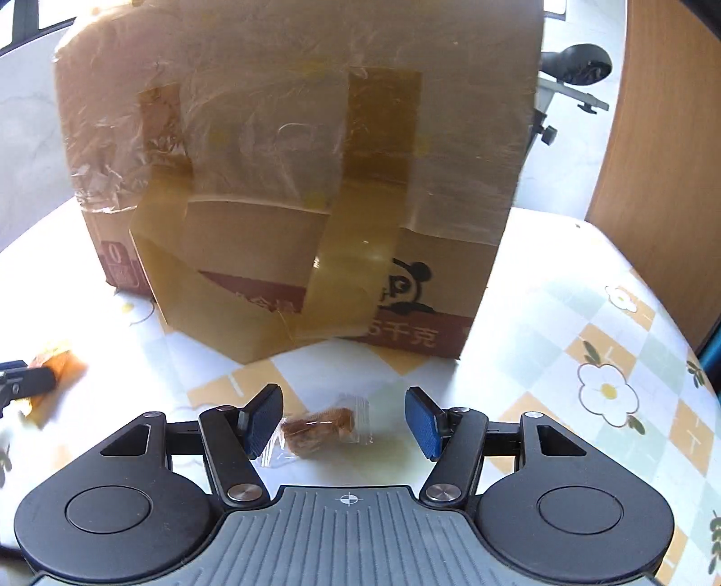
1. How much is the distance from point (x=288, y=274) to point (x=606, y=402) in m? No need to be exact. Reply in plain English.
Somewhere around 0.22 m.
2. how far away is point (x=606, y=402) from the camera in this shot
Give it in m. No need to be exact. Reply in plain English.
About 0.17 m.
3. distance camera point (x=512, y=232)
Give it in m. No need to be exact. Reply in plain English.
It's 0.34 m away.
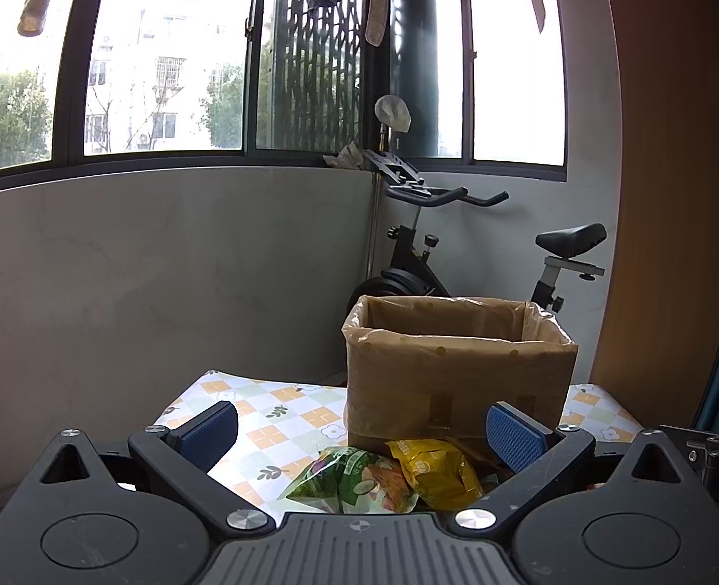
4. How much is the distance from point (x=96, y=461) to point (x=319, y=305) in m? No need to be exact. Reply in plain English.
Somewhere around 1.66 m.
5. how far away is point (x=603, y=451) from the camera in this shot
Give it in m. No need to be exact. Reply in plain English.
About 0.08 m.
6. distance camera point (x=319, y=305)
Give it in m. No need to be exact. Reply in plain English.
It's 1.72 m away.
